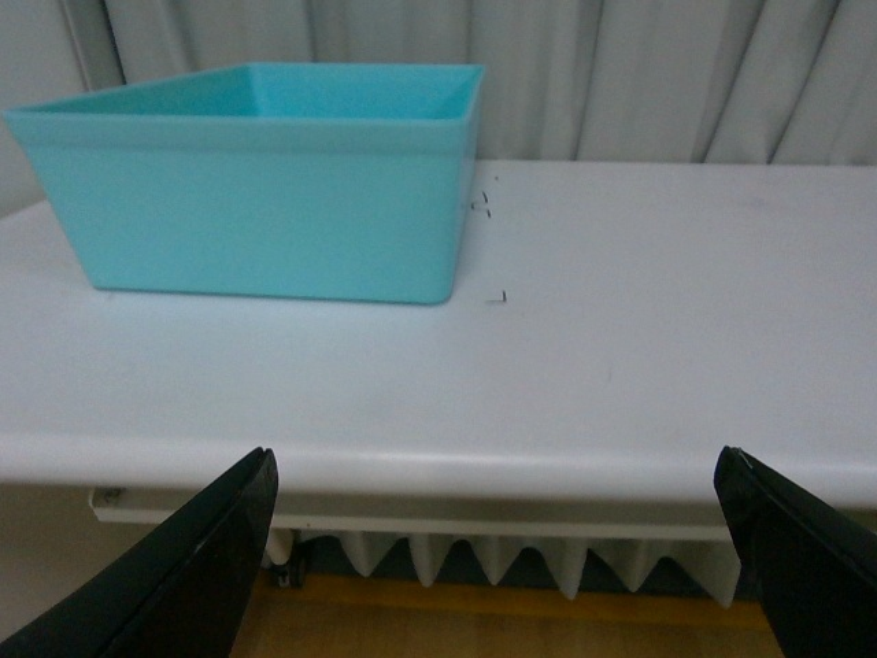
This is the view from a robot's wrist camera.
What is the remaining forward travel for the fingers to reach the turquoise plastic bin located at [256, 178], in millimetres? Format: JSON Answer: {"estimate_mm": 243}
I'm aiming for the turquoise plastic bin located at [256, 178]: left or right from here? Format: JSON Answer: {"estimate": "left"}
